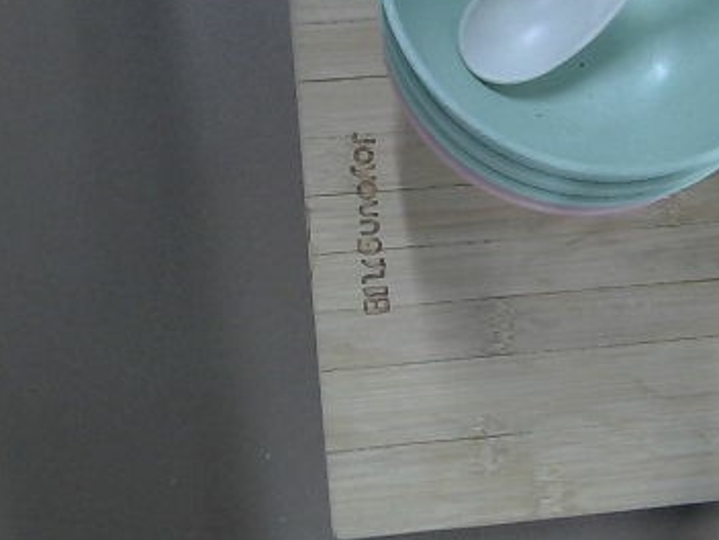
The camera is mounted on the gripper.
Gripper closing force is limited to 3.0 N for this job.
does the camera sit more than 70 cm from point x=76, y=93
nope
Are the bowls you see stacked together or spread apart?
The bowls are stacked together, one inside another.
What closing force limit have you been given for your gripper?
3.0 N
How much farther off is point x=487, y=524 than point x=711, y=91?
6.8 cm
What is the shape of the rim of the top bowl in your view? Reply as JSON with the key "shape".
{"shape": "round"}
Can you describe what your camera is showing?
A stack of mostly teal bowls with a pale spoon in the top one sits on a light wooden board with dark lettering, next to a plain dark grey surface.
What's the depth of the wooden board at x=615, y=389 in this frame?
35.9 cm
